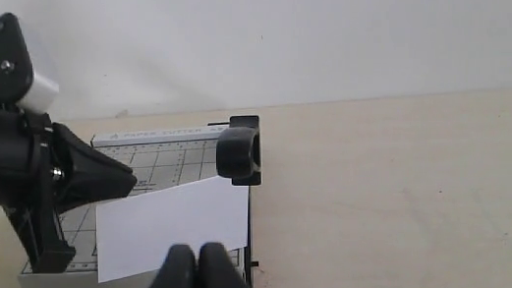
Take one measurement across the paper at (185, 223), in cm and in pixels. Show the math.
True size ≈ 13.0 cm
Edges: (97, 243), (247, 209)
Apparent size = √((247 − 97)² + (243 − 209)²) = 154 px
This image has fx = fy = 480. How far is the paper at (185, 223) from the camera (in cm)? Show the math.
Distance from the camera = focal length × true size / apparent size = 480 × 13.0 / 154 = 40.5 cm
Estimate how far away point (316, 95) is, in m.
0.674
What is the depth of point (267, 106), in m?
0.692
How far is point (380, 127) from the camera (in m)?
0.597
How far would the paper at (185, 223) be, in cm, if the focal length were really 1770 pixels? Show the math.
Distance from the camera = focal length × true size / apparent size = 1770 × 13.0 / 154 = 149.4 cm
